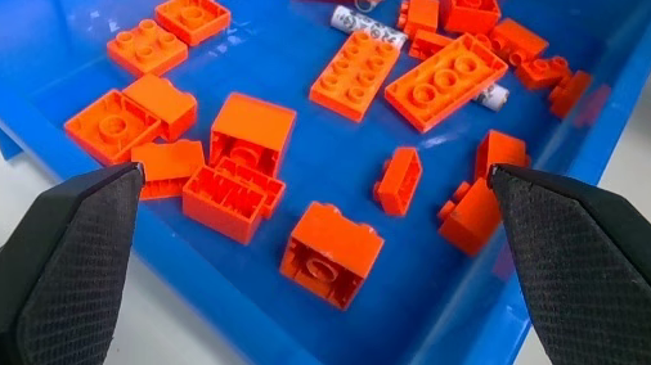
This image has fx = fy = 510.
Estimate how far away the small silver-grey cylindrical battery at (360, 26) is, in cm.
30.5
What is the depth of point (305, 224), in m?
0.184
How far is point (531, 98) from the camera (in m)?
0.293
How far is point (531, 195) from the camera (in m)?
0.088
